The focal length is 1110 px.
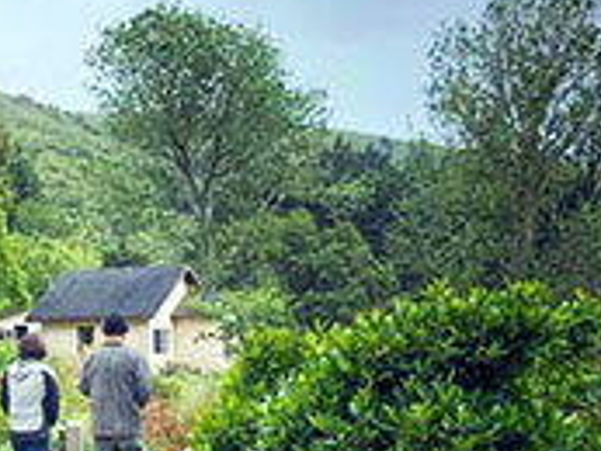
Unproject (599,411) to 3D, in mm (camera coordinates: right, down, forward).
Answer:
(774, 512, 3272)

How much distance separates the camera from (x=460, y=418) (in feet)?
11.0

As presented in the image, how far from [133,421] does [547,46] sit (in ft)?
76.7

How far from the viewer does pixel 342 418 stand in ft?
11.6

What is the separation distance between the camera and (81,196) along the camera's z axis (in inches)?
2327

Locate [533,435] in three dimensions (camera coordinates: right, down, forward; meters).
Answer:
(0.63, 0.60, 3.36)

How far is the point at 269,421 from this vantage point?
11.5ft

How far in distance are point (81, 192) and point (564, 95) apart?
32.2 m

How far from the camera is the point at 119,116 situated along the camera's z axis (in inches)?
1835

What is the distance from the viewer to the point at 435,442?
3349 mm

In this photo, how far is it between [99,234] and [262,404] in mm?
59673

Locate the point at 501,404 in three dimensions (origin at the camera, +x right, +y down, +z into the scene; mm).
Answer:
(560, 528, 3453)

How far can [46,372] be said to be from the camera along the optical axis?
405 inches

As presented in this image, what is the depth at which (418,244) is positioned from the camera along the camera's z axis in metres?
33.4

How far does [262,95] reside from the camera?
154 feet
